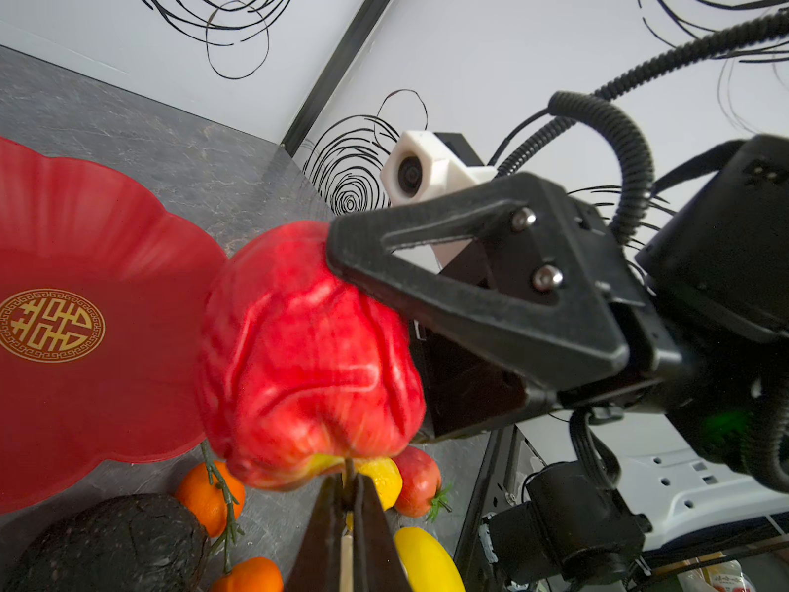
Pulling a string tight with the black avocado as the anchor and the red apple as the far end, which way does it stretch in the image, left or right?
Right.
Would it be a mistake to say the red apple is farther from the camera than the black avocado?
Yes.
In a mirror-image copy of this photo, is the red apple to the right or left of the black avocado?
Left.
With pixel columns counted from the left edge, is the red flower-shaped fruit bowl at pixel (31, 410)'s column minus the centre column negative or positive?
Negative.
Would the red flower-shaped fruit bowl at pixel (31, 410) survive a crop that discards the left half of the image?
No.
